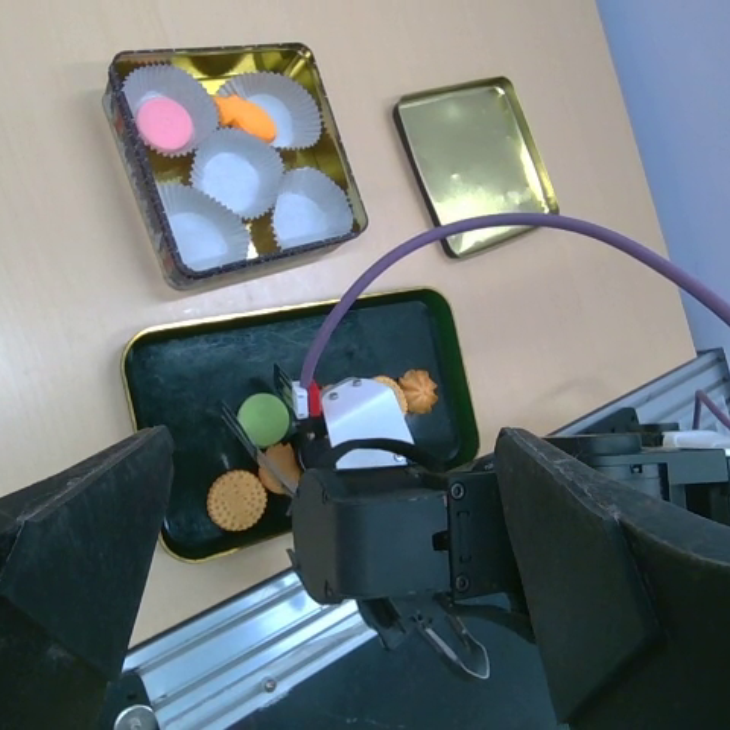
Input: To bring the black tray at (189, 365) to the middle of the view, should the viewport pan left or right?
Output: left
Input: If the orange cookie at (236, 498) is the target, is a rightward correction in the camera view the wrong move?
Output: yes
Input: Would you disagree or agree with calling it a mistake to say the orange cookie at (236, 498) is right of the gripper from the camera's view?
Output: agree
